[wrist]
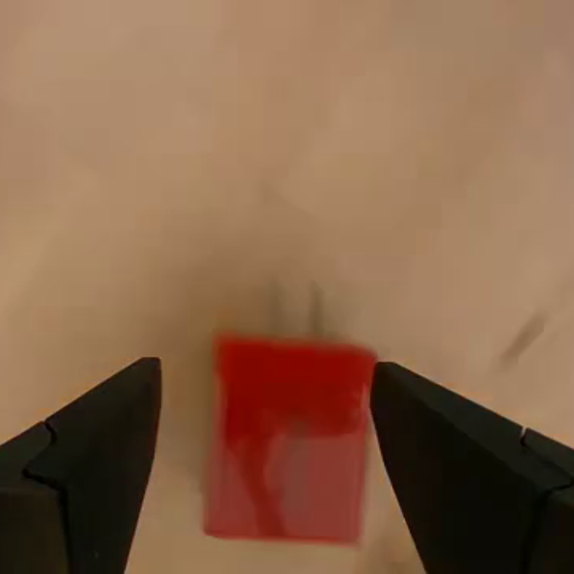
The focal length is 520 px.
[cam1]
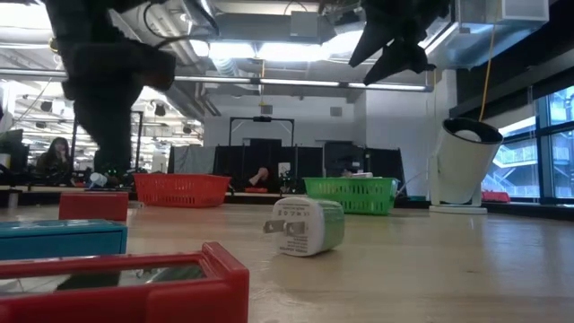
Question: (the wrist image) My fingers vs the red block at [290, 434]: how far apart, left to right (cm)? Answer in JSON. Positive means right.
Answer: {"right_cm": 1.0}

